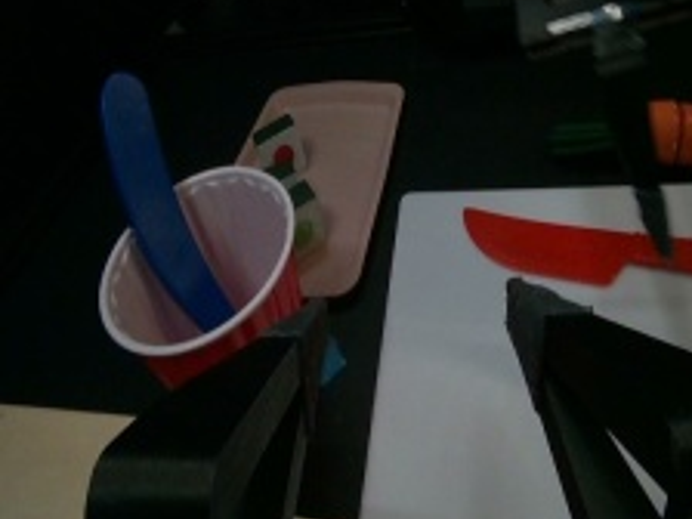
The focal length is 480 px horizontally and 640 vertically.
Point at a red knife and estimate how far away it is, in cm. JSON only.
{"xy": [582, 254], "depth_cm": 32.1}
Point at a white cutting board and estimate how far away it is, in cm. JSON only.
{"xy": [464, 517], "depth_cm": 24.3}
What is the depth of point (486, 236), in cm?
34.6
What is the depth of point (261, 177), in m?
0.26
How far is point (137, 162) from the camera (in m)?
0.24
